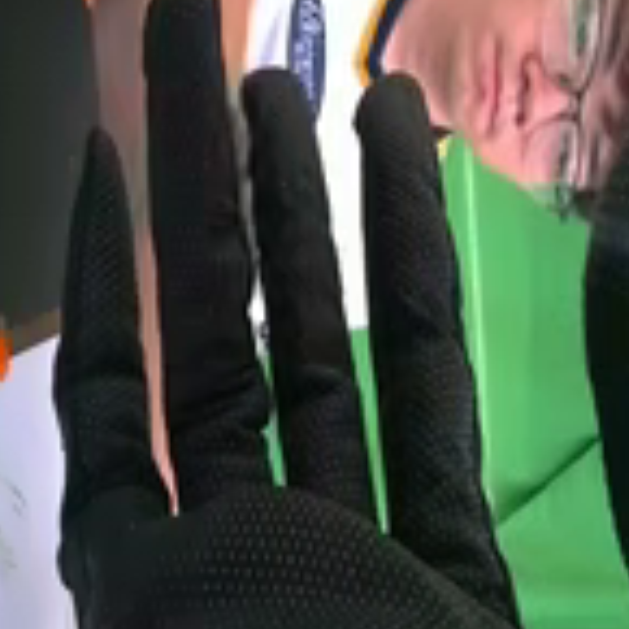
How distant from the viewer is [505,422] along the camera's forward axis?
1197 mm

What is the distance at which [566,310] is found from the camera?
3.833 feet

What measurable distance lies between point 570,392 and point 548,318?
0.350 ft

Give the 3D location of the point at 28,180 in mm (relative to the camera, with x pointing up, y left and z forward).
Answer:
(37, 138, 225)

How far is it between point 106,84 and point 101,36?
0.018 meters

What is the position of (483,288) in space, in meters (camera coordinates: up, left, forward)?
(0.036, -0.398, 1.191)

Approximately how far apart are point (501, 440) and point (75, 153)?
1.116 meters

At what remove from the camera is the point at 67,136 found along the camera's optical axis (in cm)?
26.1

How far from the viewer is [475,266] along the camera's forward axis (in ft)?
3.912

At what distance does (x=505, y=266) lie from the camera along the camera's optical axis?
1.184 m

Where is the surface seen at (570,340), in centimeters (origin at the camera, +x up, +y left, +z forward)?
(-3.3, -58.5, 116.9)

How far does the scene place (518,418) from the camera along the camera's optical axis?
3.910ft

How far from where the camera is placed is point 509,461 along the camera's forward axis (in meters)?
1.199

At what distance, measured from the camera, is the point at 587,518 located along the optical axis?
119.0cm

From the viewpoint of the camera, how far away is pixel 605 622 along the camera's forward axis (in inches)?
47.41
